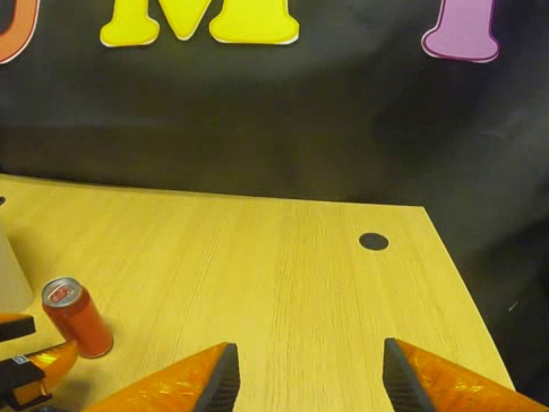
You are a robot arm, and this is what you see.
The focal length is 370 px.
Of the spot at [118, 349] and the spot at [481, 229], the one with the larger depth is the spot at [481, 229].
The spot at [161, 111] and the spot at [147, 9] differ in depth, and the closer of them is the spot at [147, 9].
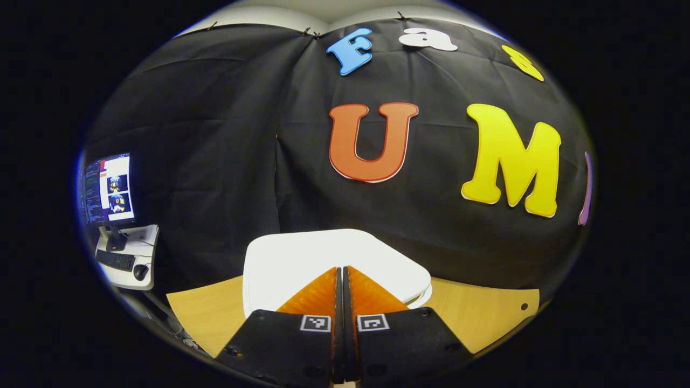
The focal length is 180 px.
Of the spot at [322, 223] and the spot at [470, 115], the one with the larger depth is the spot at [322, 223].
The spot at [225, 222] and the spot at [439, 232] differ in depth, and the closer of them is the spot at [439, 232].
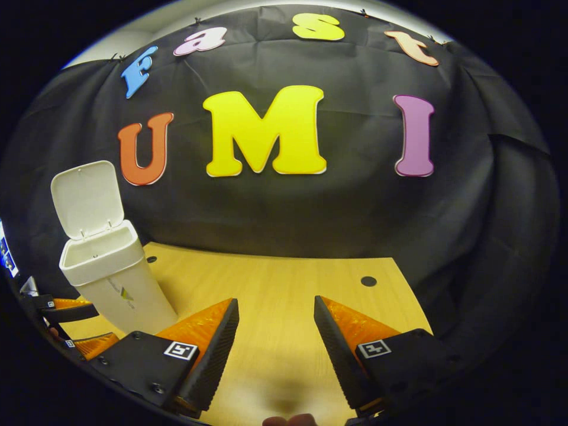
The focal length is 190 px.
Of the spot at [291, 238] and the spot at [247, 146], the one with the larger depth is the spot at [291, 238].
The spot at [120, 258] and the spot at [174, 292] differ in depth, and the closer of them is the spot at [120, 258].
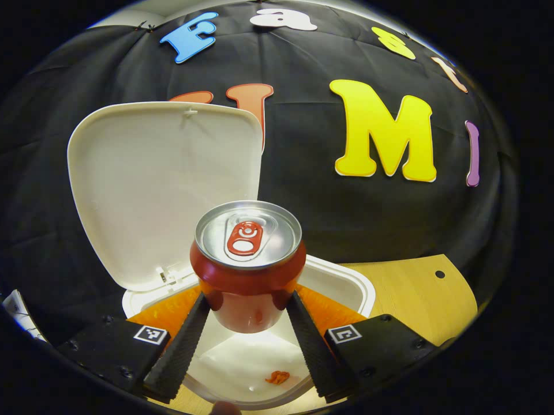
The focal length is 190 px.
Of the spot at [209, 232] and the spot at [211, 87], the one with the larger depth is the spot at [211, 87].
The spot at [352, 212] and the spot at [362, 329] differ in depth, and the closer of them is the spot at [362, 329].
